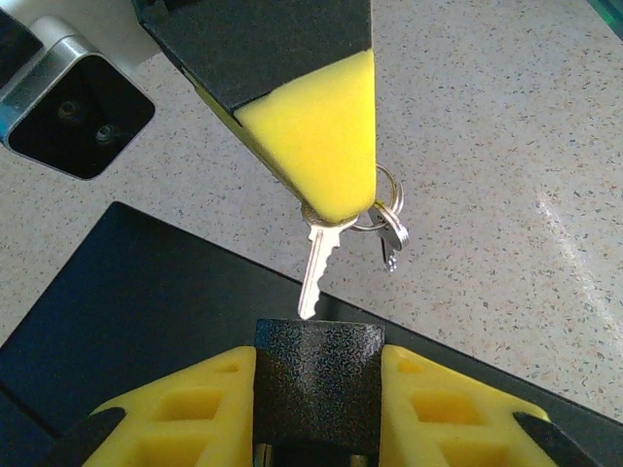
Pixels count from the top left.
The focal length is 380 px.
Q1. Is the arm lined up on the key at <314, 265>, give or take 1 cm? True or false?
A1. False

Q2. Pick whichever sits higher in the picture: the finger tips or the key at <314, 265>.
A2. The key at <314, 265>

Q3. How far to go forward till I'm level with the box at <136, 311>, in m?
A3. Roughly 0.029 m

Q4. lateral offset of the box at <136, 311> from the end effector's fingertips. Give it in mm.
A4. Left by 59 mm

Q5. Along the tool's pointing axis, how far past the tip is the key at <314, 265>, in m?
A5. Roughly 0.016 m

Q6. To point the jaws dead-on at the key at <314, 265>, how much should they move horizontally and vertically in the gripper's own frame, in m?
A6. Left by 0.001 m, up by 0.021 m

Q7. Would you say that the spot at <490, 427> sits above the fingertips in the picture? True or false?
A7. False

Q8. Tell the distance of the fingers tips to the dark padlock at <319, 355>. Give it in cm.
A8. Roughly 1.0 cm

